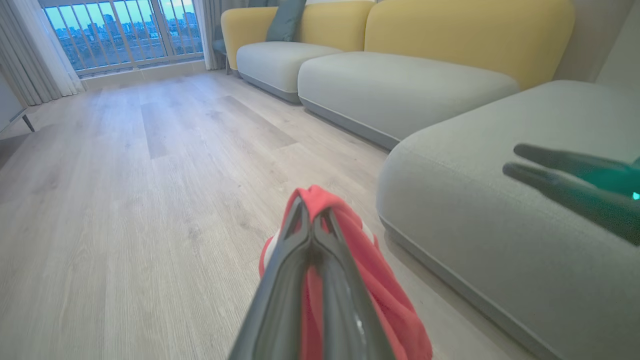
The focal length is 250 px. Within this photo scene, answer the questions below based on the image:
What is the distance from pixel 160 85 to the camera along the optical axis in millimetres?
2798

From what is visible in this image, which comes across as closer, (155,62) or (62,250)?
(62,250)

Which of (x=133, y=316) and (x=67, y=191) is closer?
(x=133, y=316)

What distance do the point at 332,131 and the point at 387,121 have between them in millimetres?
437

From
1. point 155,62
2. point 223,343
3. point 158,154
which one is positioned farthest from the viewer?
point 155,62

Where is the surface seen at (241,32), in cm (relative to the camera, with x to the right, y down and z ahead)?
(-83.8, -155.2, 266.6)

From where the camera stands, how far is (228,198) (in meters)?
1.026

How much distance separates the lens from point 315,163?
1.238m

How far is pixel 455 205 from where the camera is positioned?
1.685 feet

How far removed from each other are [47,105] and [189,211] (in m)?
2.793

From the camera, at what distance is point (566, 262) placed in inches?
14.59

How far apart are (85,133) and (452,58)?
2.458 m

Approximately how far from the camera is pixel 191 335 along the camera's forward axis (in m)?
0.584

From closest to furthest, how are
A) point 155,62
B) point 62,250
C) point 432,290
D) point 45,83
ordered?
point 432,290 → point 62,250 → point 45,83 → point 155,62

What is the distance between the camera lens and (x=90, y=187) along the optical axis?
3.669ft

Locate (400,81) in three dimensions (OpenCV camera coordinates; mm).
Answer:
(380, -418, 1111)

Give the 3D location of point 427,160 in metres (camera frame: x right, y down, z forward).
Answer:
(0.257, -0.030, 0.568)

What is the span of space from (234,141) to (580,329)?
5.006 feet

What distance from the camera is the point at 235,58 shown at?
9.105 feet

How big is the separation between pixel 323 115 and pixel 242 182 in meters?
0.790

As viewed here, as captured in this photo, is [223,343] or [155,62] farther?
[155,62]

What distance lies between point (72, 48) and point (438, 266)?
4148 mm

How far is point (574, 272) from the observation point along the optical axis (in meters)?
0.364
